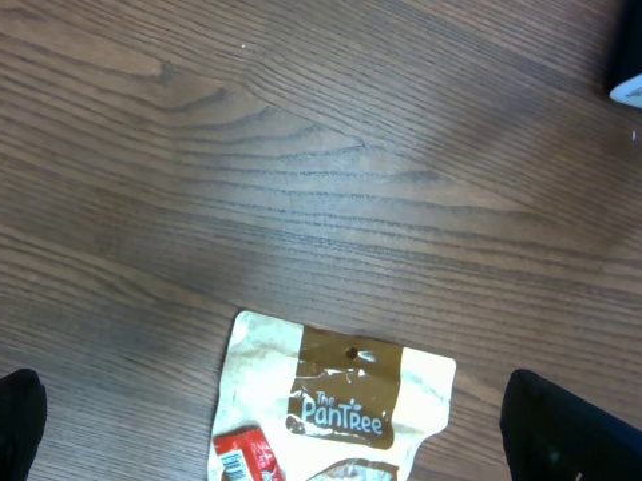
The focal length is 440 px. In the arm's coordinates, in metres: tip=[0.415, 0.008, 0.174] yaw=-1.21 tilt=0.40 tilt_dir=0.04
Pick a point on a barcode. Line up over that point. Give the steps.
Barcode: pixel (233, 461)
Where the gripper would land: (228, 273)
Gap right in the image ≈ 0.002 m
Gap up in the image ≈ -0.114 m
Image right, in the arm's axes = (cos(yaw), sin(yaw)) = (cos(-1.21), sin(-1.21)) = (0.353, -0.936)
Image up, in the arm's axes = (-sin(yaw), cos(yaw)) = (0.936, 0.353)
Move = gap right × image right + gap up × image up = 0.002 × (0.353, -0.936) + (-0.114) × (0.936, 0.353) = (-0.106, -0.042) m
Goal = tip + move = (0.415, 0.008) + (-0.106, -0.042) = (0.309, -0.034) m
Length of the move = √((-0.106)² + (-0.042)²) = 0.114 m
Lined up to begin with (within 0.02 m)? 0.114 ≥ 0.02, so no
